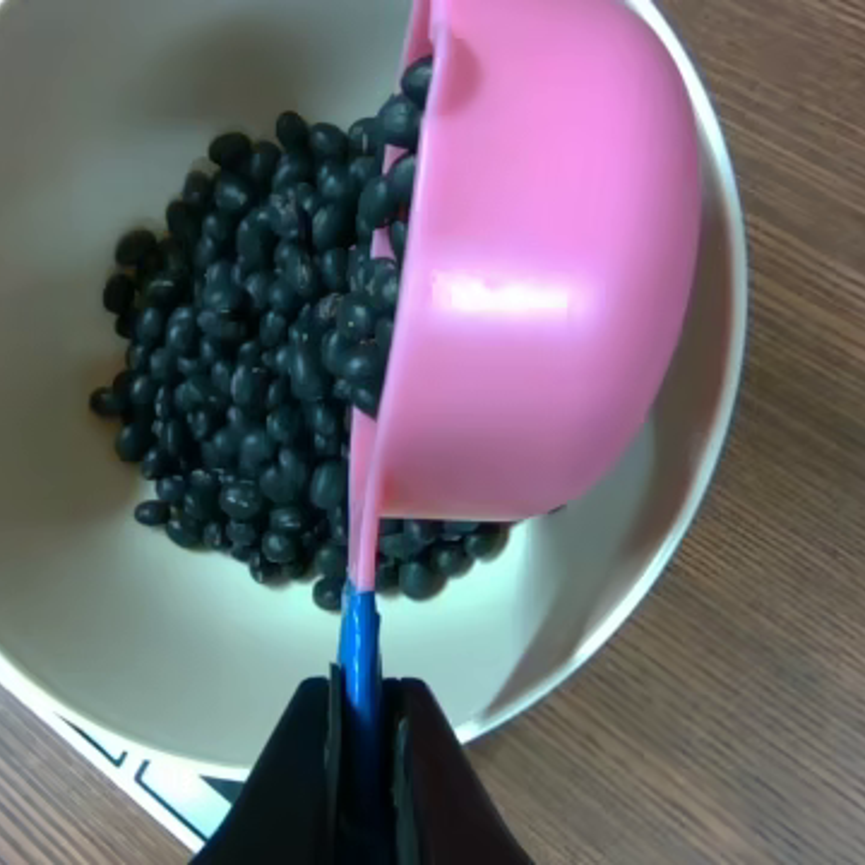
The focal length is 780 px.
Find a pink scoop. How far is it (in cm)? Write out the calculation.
Position in the image: (553, 229)
Endpoints: (402, 283), (681, 321)
Apparent size = sqrt((681 - 402)^2 + (321 - 283)^2) = 282 px
Real size ≈ 3.1 cm
Distance from the camera = focal length * real size / apparent size = 780 * 3.1 / 282 = 8.6 cm
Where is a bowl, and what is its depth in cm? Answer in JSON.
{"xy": [90, 87], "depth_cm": 17.8}
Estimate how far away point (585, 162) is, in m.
0.082
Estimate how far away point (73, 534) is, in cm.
18.4
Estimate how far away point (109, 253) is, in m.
0.204
